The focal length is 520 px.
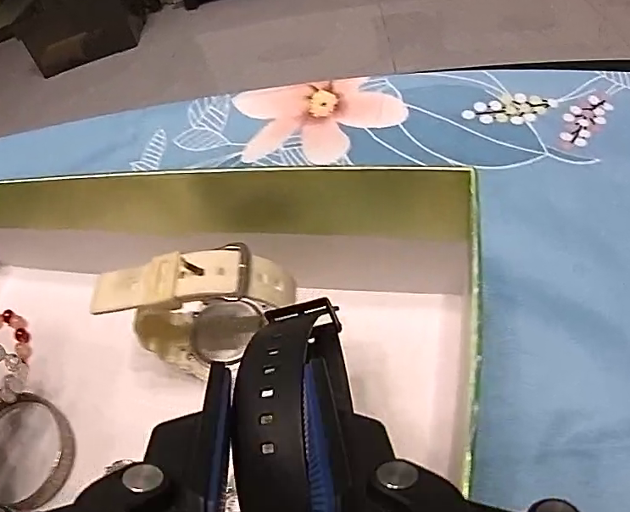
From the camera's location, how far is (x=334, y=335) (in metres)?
0.146

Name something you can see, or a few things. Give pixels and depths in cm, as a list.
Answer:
- black rubber-strapped watch (290, 439): 10.4 cm

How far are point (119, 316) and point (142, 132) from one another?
0.500ft

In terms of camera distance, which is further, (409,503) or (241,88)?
(241,88)

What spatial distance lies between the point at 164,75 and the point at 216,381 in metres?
1.356

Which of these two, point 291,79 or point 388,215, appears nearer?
point 388,215

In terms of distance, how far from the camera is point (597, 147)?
10.31 inches

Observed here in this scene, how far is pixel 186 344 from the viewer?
0.199 metres

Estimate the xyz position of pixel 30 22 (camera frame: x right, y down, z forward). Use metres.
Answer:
(-0.889, -0.744, 1.357)

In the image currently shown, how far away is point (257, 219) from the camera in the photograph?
0.203 metres

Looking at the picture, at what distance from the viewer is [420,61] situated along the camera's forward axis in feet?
3.732

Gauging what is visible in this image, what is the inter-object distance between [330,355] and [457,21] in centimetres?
132.2

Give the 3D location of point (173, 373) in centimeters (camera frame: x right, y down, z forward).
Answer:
(-6.1, 5.2, 21.9)

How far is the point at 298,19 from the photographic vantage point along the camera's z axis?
137.7cm

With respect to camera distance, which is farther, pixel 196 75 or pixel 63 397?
pixel 196 75

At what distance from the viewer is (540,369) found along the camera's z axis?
19.2 cm

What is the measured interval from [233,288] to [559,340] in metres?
0.133

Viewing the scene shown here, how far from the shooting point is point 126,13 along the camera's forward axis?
4.605ft
